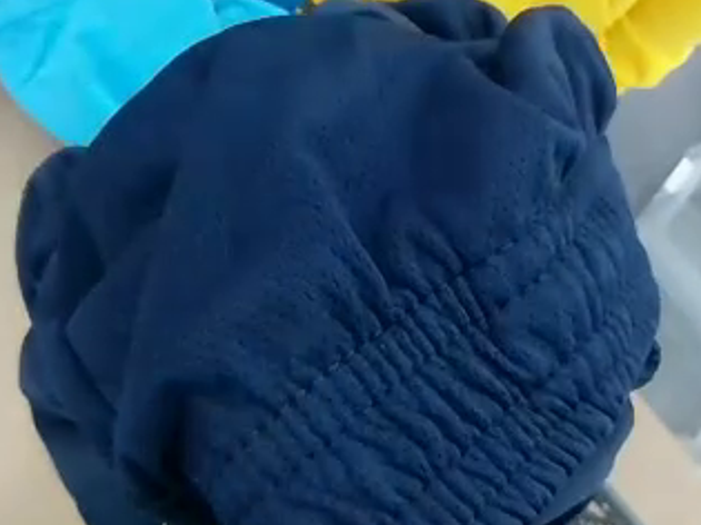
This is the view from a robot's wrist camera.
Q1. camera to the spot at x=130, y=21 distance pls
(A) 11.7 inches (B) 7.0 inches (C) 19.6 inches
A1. (C)

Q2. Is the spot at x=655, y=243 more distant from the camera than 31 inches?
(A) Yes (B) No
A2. (A)

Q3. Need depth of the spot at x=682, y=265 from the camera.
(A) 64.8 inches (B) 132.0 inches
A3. (A)

